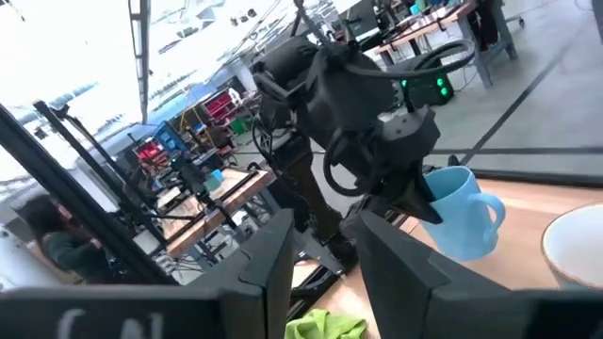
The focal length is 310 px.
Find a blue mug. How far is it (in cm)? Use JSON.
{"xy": [465, 234], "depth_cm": 38.3}
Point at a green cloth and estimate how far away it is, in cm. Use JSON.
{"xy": [323, 325], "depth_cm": 63.3}
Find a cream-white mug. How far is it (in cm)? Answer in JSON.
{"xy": [572, 235], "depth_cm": 25.2}
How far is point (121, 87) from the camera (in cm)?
410.8
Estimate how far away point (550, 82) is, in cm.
256.9
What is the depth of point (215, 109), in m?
5.162
